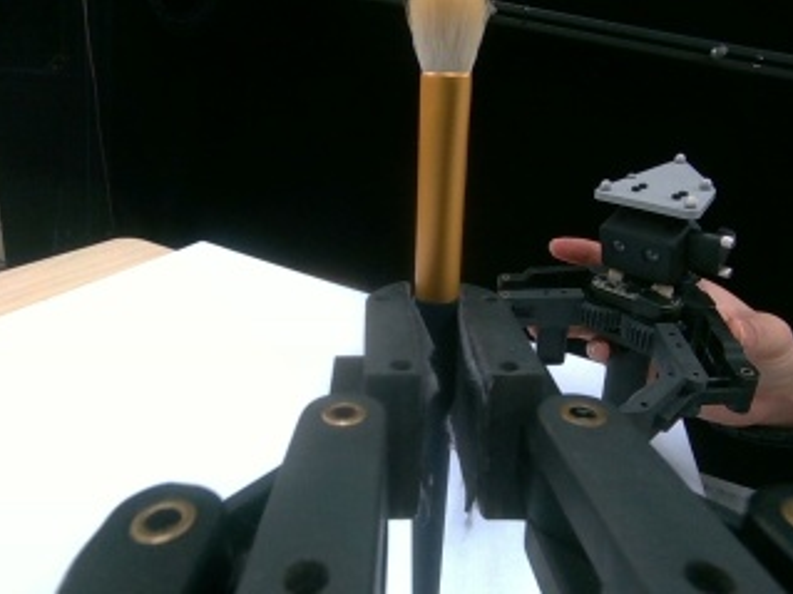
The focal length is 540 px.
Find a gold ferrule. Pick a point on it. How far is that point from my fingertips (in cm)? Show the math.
Where the fingertips would meet: at (427, 331), depth ≈ 11.4 cm
Gold ferrule: at (443, 85), depth ≈ 8.9 cm
Ahead = object depth - fingertip depth = 8.9 - 11.4 = -2.5 cm
Right of the fingertips ≈ 0.1 cm
Down from the fingertips ≈ -4.2 cm
Straight-line distance = sqrt(ahead^2 + right^2 + down^2) = sqrt((-2.5)^2 + 0.1^2 + (-4.2)^2) = 4.9 cm
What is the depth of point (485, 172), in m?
1.136
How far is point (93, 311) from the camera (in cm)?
42.1
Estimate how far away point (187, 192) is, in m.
1.432
